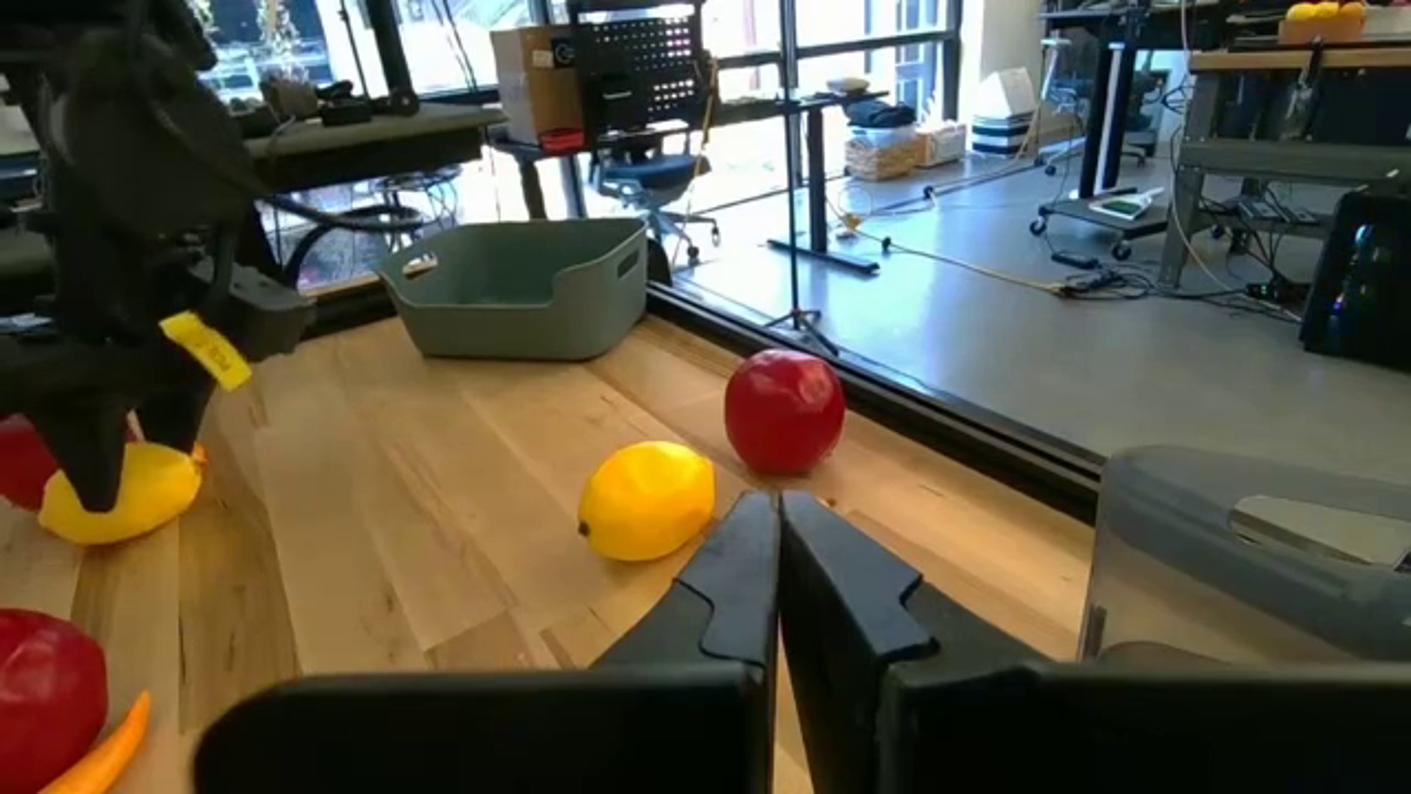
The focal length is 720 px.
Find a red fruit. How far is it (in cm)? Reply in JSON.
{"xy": [785, 409], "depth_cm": 36.8}
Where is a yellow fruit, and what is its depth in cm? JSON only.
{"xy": [649, 495], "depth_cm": 31.8}
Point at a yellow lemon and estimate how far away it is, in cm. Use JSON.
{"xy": [159, 486], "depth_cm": 38.9}
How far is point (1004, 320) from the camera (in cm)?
277.8
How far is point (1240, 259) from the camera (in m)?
3.09
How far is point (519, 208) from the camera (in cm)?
333.3
